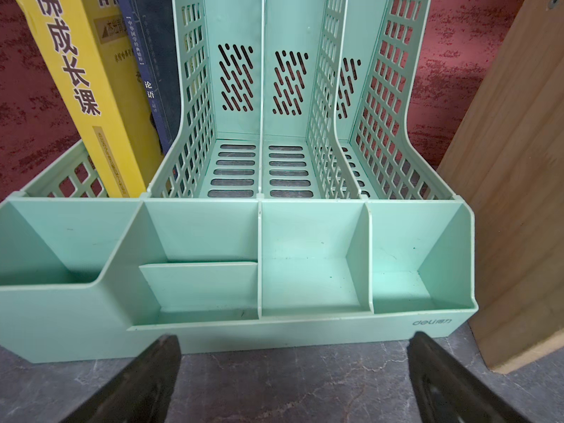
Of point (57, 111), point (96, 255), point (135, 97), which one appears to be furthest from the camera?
point (57, 111)

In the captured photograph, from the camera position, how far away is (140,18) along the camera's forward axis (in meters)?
0.196

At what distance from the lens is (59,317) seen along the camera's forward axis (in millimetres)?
138

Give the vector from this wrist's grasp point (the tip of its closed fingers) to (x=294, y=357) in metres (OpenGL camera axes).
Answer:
(0.006, -0.056, -0.089)

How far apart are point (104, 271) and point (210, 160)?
0.255 m

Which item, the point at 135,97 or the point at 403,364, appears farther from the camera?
the point at 135,97

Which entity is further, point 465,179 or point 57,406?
point 465,179

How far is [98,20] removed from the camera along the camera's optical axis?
171 mm

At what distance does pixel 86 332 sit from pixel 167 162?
0.125 m

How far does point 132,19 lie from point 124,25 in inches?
0.43

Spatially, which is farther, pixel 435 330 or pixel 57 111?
pixel 57 111

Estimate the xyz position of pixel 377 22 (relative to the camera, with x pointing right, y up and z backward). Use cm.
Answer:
(12.8, 23.8, -31.0)

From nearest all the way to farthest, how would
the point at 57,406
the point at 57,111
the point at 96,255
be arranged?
the point at 57,406 → the point at 96,255 → the point at 57,111

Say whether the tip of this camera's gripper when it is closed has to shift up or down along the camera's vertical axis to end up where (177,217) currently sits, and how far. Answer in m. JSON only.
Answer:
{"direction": "up", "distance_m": 0.046}

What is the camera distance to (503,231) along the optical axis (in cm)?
17.9

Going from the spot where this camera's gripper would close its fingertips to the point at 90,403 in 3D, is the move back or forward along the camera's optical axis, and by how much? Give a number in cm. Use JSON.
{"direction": "back", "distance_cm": 3.1}

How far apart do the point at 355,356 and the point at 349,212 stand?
0.352 feet

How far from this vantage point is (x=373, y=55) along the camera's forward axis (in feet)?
1.083

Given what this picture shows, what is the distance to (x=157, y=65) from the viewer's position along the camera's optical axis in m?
0.222

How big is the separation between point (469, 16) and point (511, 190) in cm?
26.4

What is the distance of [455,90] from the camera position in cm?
35.2

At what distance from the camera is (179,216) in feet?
0.572

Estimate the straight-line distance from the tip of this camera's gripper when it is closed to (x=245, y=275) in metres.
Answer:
0.083

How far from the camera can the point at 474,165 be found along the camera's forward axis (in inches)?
8.74

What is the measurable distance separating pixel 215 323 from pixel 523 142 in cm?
25.7

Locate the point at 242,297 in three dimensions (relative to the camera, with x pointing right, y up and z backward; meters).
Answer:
(-0.030, -0.063, -0.187)

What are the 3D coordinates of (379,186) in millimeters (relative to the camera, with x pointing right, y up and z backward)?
(131, 31, -311)
